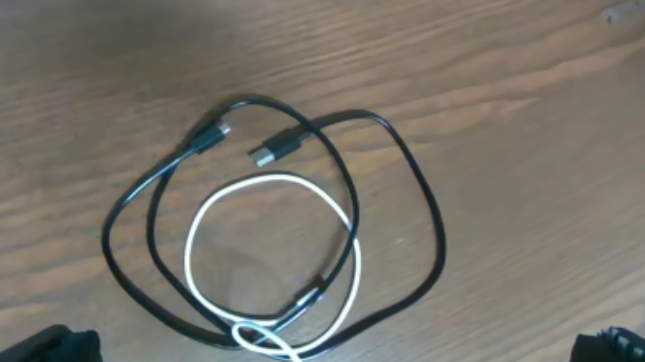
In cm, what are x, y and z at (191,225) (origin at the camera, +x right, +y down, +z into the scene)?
(-8.3, 2.9, 34.3)

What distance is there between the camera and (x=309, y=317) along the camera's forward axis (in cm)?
34.8

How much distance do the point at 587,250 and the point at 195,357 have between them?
0.968 ft

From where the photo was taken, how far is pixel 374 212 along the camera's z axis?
37.1 cm

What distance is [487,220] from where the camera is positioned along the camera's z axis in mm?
388

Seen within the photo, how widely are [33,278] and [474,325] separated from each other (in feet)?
0.937

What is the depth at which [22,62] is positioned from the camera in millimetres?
343

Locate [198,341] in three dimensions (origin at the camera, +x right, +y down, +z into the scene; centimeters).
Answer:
(-7.6, 9.9, 33.1)

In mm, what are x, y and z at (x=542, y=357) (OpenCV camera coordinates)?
(158, 127, 375)

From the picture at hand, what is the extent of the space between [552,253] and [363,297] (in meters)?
0.152

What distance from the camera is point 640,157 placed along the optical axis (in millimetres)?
428

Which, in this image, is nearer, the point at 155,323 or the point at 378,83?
the point at 155,323

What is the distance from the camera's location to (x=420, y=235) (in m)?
0.375

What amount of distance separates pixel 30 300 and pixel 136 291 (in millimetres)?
60

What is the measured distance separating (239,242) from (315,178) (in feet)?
0.222

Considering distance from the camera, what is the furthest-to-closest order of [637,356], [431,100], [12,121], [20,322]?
1. [431,100]
2. [12,121]
3. [20,322]
4. [637,356]

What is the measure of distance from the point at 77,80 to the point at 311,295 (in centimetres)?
20.7

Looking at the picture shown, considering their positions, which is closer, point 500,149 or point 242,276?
point 242,276

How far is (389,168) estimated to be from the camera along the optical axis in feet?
1.247

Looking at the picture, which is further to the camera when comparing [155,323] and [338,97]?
[338,97]

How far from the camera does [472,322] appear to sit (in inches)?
14.56

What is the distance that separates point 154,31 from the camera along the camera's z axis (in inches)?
14.36

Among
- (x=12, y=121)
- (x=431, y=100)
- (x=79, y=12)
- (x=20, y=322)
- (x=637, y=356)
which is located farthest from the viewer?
(x=431, y=100)
